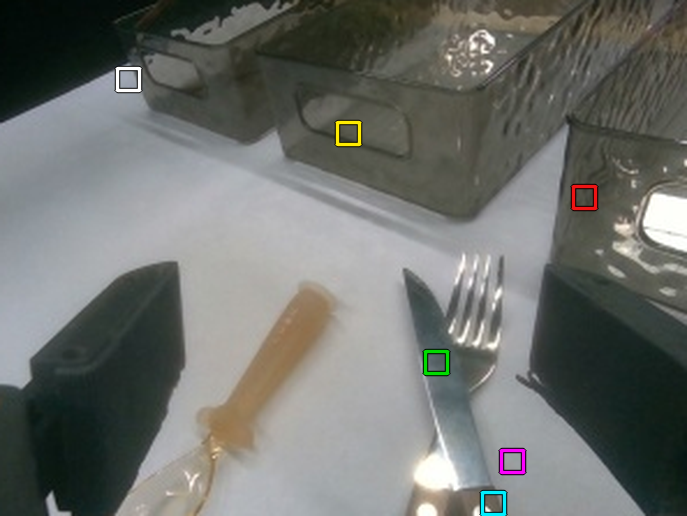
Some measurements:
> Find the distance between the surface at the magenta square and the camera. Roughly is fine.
0.18 metres
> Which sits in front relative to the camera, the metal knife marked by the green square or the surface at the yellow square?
the metal knife marked by the green square
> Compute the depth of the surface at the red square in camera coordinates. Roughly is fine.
0.21 metres
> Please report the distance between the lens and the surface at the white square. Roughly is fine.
0.52 metres
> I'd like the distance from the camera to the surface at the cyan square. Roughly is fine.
0.16 metres
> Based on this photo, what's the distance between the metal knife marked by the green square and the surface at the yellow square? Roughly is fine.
0.15 metres
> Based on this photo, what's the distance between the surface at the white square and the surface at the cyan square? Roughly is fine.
0.52 metres
